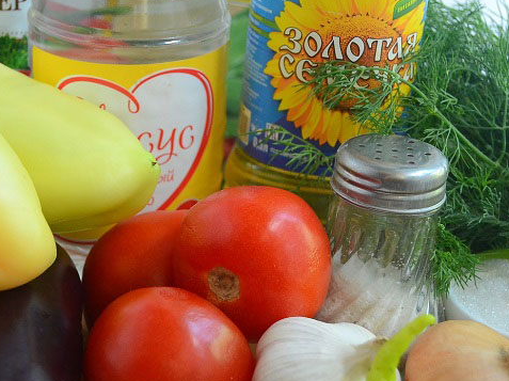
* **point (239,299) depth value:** 50.0 centimetres
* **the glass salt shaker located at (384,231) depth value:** 52.7 centimetres
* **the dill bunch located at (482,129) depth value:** 58.7 centimetres
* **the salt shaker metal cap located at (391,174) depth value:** 50.0 centimetres
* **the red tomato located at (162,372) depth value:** 45.9 centimetres
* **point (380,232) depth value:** 52.8 centimetres
